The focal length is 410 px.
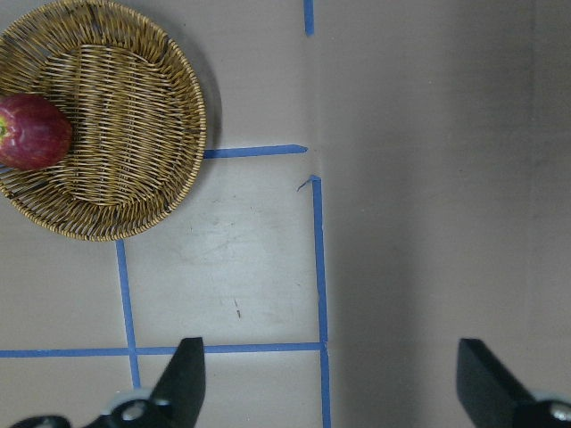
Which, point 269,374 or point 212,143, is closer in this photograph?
point 212,143

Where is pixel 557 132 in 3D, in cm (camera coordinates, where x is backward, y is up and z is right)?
(-45.0, 8.8, 29.3)

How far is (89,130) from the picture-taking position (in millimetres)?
461

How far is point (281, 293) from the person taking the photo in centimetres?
48.7

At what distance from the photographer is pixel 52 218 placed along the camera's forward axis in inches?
18.04

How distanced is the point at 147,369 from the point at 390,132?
40.6cm

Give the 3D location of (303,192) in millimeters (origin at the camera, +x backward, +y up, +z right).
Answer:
(-469, 24, 16)

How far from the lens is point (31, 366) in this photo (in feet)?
1.69

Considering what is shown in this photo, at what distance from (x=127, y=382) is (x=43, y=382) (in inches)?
4.27

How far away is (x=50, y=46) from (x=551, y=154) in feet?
1.82

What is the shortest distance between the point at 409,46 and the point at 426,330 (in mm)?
322

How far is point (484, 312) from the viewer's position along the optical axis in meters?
0.48

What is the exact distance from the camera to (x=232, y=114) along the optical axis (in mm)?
460

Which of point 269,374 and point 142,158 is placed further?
point 269,374

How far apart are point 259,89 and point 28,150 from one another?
0.24 meters

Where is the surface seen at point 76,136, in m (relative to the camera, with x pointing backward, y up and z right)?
(-0.463, 0.086, -0.239)

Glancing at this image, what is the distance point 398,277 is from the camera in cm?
47.8

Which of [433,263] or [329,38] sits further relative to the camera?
[433,263]

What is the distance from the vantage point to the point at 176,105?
453mm

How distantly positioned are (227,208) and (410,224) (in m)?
0.21

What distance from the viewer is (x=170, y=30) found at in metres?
0.45
